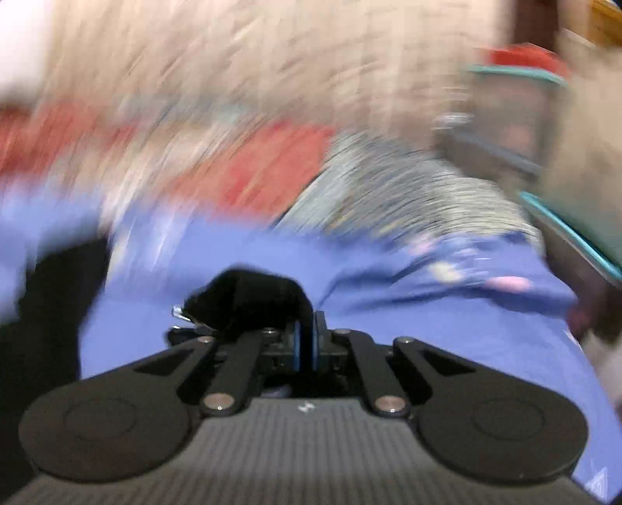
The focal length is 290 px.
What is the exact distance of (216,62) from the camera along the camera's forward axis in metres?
0.86

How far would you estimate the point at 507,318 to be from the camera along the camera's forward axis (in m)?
0.28

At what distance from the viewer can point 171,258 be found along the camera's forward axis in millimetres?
291

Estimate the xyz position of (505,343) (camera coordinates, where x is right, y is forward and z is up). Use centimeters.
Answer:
(21.4, 24.7, -9.9)

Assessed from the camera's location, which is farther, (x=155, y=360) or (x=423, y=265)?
(x=423, y=265)

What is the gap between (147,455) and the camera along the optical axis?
0.120ft

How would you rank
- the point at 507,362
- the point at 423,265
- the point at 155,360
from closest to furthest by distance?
the point at 155,360
the point at 507,362
the point at 423,265

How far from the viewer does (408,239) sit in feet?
1.07

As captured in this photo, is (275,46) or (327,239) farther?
(275,46)

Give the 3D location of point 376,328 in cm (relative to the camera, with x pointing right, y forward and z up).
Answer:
(6.8, 26.9, -7.4)

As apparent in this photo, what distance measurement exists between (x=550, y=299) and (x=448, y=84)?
928 millimetres

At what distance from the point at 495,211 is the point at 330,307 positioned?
340mm

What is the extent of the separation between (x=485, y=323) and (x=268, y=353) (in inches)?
11.38

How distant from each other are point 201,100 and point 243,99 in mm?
161

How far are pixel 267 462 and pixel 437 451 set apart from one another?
3.0cm

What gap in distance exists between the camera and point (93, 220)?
0.32 meters

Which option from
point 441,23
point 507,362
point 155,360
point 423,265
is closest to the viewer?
point 155,360

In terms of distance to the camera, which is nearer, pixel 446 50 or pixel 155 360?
pixel 155 360

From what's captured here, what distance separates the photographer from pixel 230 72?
0.88m

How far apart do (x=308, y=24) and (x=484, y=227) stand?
0.90 metres

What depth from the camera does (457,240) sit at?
34.3cm

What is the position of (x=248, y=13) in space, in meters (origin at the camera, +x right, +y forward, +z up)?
(-0.208, 0.757, 0.846)

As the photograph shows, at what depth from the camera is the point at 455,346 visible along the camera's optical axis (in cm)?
25.2
